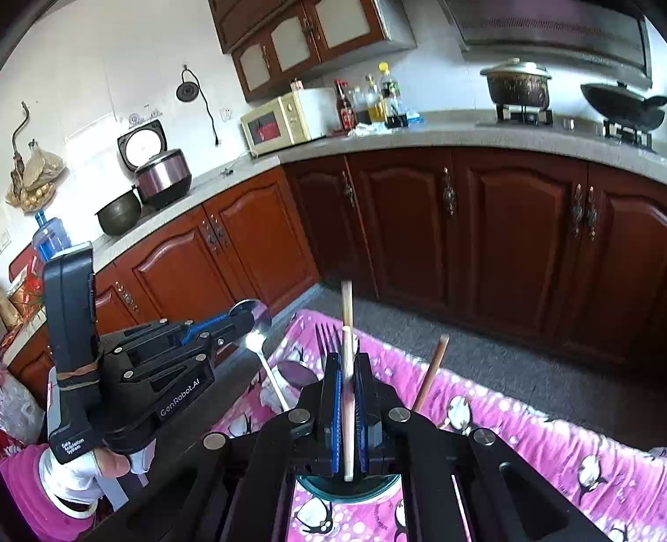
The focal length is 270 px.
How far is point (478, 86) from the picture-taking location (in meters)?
0.883

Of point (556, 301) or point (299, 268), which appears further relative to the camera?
point (299, 268)

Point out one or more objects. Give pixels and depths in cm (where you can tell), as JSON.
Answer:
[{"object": "metal spoon", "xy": [256, 328], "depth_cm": 21.2}, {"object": "wooden chopstick", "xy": [348, 377], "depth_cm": 10.4}, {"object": "white wall tiles", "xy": [118, 89]}]

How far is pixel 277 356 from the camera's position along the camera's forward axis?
47.4 cm

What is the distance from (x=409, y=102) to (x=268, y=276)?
1127mm

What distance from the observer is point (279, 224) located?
1.265m

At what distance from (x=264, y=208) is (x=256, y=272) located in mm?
296

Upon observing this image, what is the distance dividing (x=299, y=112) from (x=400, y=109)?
52.7 centimetres

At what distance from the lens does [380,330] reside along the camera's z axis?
119.0 centimetres

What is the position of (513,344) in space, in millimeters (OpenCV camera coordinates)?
(724, 281, 895)

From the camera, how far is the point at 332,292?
1.500 meters

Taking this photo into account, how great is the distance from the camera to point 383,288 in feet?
4.021

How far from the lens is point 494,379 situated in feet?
2.669

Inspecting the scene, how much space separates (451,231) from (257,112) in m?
1.226

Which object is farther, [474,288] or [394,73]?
[394,73]

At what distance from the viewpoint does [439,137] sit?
26.09 inches

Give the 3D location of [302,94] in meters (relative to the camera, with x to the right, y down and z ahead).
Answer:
(-0.162, -0.893, 1.163)

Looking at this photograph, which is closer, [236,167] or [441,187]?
[441,187]
